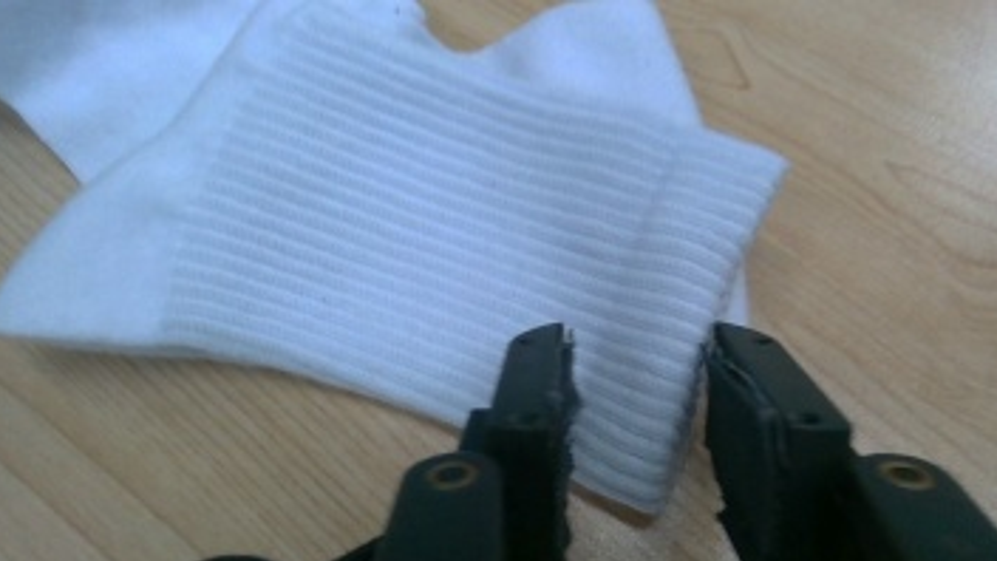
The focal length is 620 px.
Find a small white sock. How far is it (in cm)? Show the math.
Pixel: (389, 205)
Edge pixels: (345, 384), (438, 45)
Span in pixels = √((438 − 345)² + (384 − 45)²) = 352 px
Physical span ≈ 7.3 cm
Distance = focal length × physical span / span in pixels = 620 × 7.3 / 352 = 12.9 cm
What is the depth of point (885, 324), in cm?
12.7
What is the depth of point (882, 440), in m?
0.12
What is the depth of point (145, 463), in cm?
11.9
